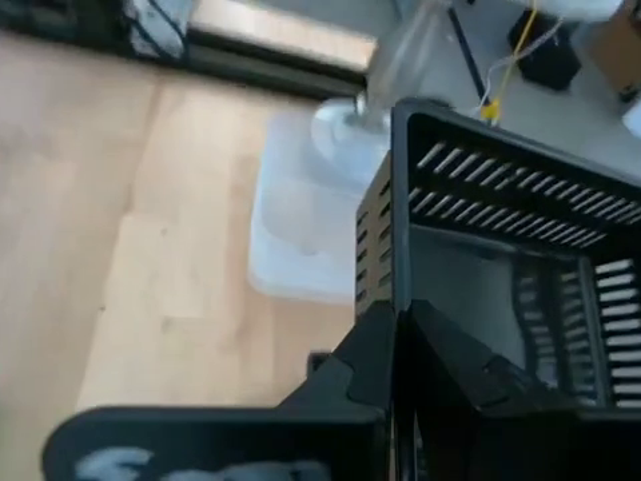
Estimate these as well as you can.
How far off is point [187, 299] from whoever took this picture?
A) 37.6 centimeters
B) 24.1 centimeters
A
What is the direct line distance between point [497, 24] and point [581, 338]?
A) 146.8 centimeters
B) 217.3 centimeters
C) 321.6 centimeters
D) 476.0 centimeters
C
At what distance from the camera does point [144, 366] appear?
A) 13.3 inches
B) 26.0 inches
A
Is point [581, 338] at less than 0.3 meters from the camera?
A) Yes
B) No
A
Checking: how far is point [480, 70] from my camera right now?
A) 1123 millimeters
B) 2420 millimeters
B
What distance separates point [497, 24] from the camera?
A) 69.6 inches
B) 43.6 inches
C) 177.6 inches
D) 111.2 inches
D
